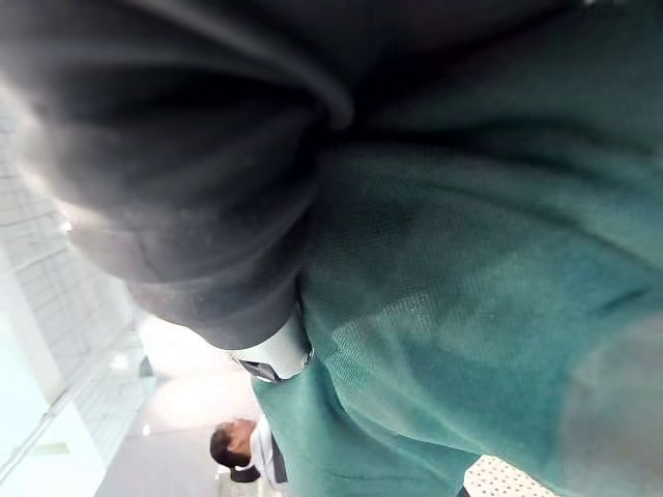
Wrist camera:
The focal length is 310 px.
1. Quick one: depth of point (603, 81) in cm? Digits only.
6.4
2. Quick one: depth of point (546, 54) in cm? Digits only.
6.3
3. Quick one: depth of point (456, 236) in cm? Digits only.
7.1
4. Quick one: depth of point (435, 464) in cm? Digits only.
11.0
